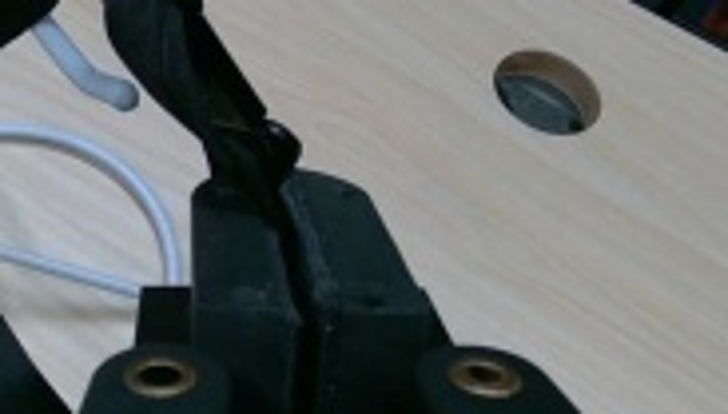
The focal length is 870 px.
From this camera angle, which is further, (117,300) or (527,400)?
(117,300)

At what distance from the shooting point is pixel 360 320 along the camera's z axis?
0.081m

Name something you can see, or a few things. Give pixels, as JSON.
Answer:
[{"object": "strap", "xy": [13, 9]}]

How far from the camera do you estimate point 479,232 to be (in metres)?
0.364

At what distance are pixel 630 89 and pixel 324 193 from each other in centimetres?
34.8

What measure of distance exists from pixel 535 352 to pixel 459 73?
0.441 feet

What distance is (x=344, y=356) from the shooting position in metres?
0.081

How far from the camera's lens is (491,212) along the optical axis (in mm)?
371

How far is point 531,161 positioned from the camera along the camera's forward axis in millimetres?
391

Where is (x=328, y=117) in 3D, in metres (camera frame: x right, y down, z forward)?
(-0.016, -0.039, 0.377)

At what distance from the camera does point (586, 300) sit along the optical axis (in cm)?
36.0

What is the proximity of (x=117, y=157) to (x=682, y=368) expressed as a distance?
9.06 inches

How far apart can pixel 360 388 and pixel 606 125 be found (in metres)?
0.351

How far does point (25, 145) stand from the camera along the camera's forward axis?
33.1cm

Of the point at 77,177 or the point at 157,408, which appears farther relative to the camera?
the point at 77,177

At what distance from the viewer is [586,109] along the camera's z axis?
16.85 inches

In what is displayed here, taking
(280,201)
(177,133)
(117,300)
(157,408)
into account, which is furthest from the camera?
(177,133)

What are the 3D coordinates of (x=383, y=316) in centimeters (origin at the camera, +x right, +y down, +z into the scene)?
(0.1, 1.0, 8.1)
